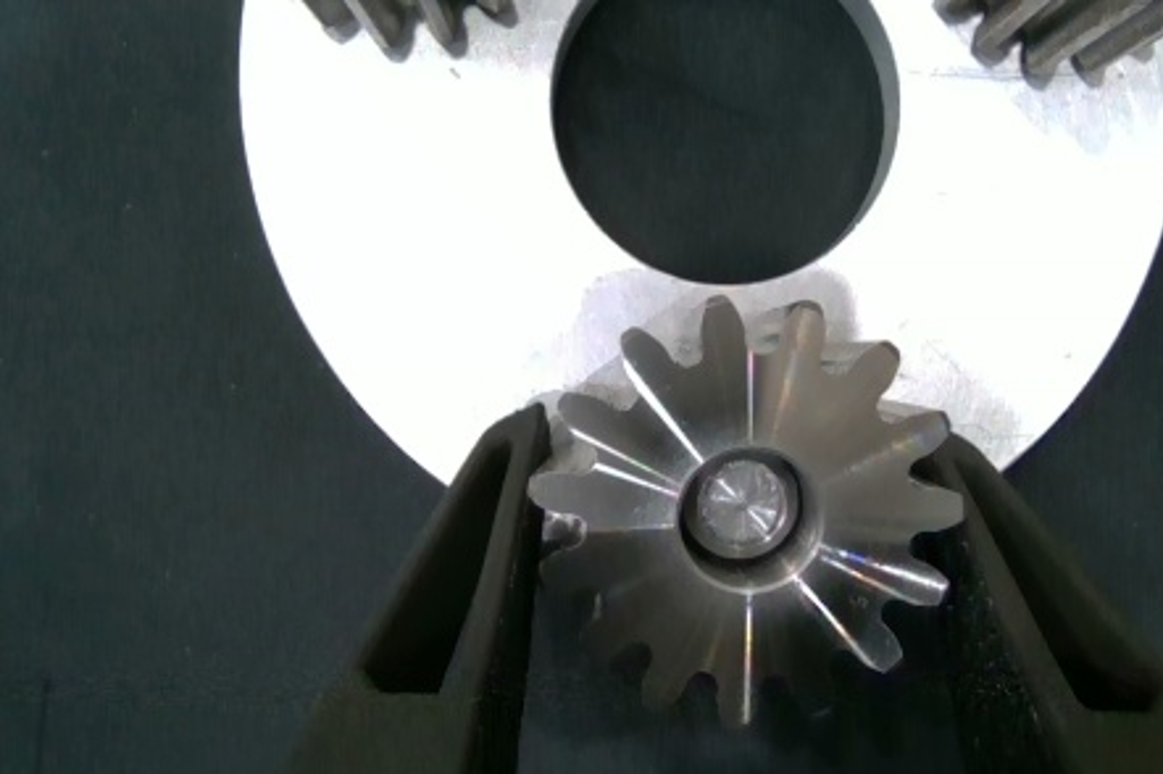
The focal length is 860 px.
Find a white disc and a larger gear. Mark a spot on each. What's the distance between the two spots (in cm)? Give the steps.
White disc: pixel (469, 293), depth ≈ 12.0 cm
Larger gear: pixel (743, 496), depth ≈ 10.2 cm
Difference in the image plane ≈ 4.6 cm
Depth difference = 12.0 - 10.2 = 1.8 cm
Distance = √(difference in the image plane² + depth difference²) = √(4.6² + 1.8²) = 4.9 cm
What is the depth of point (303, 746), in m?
0.072
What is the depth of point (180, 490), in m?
0.132
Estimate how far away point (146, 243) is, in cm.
12.7
